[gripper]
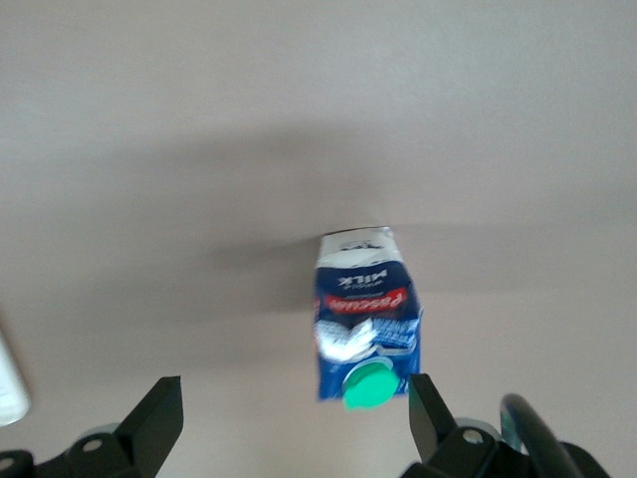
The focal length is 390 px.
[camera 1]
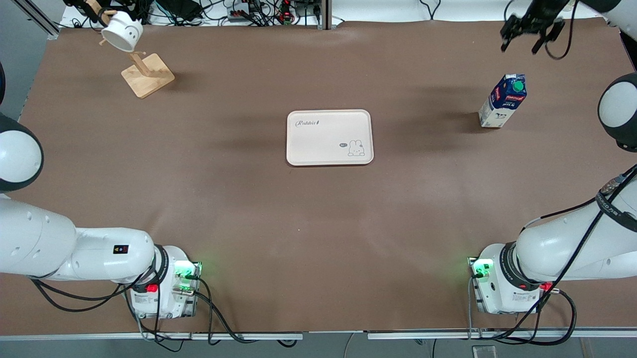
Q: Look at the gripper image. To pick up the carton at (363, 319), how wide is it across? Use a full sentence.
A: The width of the carton at (363, 319) is 6.7cm.
